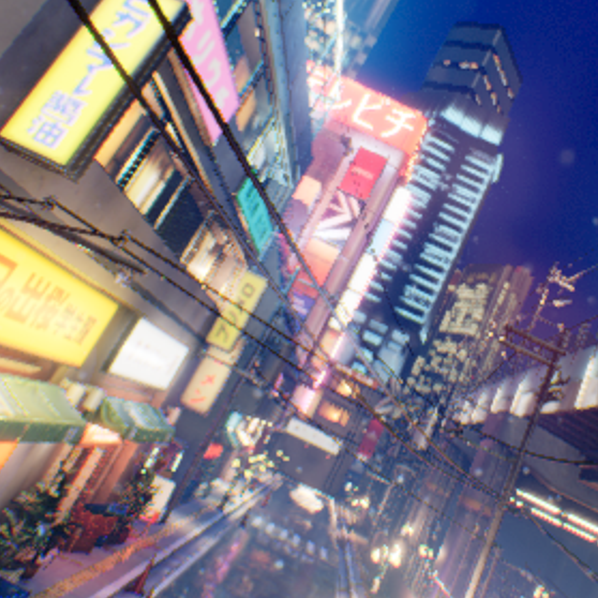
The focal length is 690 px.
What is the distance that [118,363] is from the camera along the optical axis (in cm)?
1649

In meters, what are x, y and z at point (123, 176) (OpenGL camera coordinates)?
(-3.05, 2.30, -13.07)

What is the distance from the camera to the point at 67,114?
8255 mm

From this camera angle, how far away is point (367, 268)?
5874 cm

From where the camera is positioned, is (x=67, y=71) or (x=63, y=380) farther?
(x=63, y=380)

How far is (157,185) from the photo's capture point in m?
14.7

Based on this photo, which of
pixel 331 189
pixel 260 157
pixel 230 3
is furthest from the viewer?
pixel 331 189

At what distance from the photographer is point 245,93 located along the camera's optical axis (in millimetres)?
16515

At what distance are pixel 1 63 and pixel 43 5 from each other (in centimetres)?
78

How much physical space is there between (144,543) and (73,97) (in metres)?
17.1

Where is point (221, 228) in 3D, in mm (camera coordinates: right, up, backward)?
(-1958, 2054, -19471)

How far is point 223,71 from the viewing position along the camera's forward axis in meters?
12.6

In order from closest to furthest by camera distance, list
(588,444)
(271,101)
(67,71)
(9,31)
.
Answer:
1. (9,31)
2. (67,71)
3. (271,101)
4. (588,444)

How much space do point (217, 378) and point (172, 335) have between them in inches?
454

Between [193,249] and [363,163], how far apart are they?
42.4m

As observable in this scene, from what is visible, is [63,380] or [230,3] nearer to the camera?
[230,3]

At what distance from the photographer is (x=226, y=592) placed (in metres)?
22.2

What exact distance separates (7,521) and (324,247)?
42.4 m

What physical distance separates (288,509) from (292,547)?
46.7 feet

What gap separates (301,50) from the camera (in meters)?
16.5

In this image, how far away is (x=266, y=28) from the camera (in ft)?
46.0

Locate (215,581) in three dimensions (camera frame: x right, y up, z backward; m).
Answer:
(-2.15, -8.16, -22.88)

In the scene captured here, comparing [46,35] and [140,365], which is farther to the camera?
[140,365]
